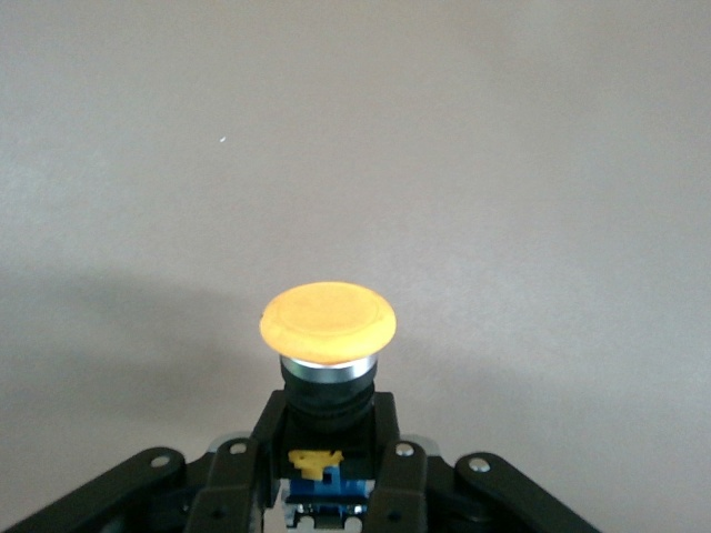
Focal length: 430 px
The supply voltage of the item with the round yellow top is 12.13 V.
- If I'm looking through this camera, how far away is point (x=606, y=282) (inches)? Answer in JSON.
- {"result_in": 12.7}
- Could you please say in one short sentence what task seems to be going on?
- The gripper seems to be holding a yellow mushroom-shaped push button above a plain grey surface.
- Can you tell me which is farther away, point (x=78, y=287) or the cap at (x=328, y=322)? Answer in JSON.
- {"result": "point (x=78, y=287)"}
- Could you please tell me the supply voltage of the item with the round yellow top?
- 12.13 V
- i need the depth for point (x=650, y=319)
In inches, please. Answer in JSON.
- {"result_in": 13.0}
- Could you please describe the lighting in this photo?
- Dim and soft, with faint shadows
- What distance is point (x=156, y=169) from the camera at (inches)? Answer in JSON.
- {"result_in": 10.2}
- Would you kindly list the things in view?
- Yellow-topped push button, black gripper, plain grey surface
